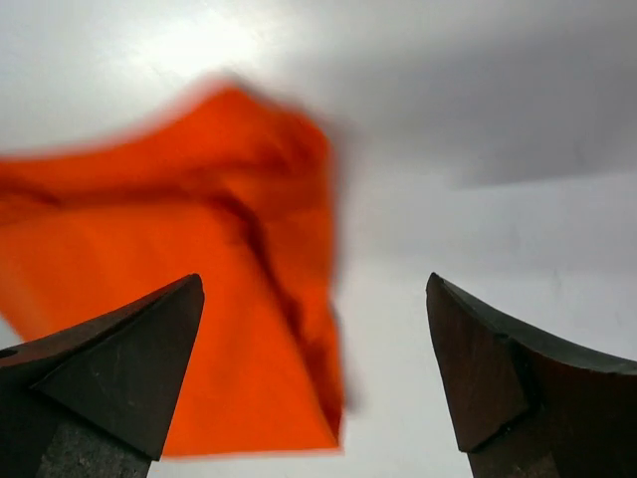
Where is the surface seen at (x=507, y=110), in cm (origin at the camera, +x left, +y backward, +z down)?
(-7.3, -15.8, -5.2)

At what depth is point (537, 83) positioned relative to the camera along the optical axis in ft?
0.496

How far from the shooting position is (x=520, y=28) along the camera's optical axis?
0.467 feet

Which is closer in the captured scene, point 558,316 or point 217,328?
point 558,316

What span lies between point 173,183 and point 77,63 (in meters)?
0.064

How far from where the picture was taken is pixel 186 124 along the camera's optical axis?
17.8cm

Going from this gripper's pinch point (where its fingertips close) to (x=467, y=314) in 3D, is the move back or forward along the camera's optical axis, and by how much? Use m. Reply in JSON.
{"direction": "back", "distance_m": 0.045}

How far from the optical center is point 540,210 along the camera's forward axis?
178mm

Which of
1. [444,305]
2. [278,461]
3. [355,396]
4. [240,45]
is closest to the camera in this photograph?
[444,305]

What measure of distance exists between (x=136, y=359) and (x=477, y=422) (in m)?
0.088

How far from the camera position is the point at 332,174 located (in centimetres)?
18.2

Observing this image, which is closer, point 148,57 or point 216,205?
point 148,57

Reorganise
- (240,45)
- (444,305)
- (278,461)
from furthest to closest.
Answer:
(278,461), (240,45), (444,305)

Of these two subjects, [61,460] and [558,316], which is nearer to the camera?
[61,460]

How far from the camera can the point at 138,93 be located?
0.173 metres

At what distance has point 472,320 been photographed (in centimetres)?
10.0

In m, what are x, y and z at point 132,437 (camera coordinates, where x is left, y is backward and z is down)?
(0.049, -0.097, 0.050)

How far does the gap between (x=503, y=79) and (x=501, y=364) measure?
0.116m

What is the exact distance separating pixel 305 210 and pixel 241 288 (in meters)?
0.063

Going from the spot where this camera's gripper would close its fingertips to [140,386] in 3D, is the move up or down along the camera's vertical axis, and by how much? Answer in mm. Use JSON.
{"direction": "down", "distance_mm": 20}

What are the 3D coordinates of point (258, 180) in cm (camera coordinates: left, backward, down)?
(3.3, -18.8, -2.7)

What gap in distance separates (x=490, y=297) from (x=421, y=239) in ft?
0.169

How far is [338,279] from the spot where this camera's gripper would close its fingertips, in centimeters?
6.4

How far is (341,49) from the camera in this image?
15.4 centimetres

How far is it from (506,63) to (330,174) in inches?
3.30

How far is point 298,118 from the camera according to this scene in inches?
6.72

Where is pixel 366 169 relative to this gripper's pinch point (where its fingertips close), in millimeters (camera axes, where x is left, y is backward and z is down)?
(-24, -29, -49)
